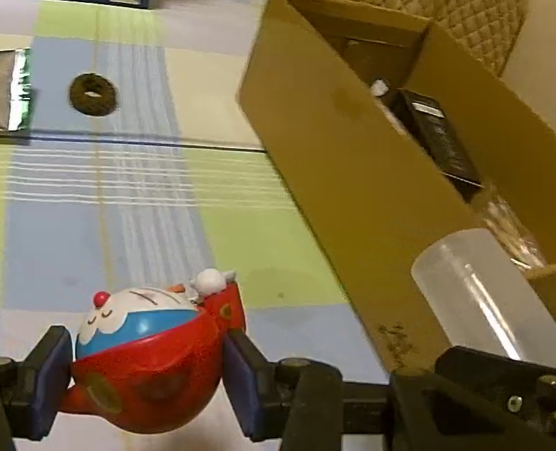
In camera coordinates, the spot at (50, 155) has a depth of 39.2 centimetres.
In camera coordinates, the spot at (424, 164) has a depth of 31.2 centimetres.
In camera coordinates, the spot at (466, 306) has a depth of 18.9 centimetres.
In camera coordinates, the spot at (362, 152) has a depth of 36.4 centimetres.
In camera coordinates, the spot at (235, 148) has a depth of 48.2 centimetres.
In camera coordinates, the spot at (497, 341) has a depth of 17.9 centimetres.
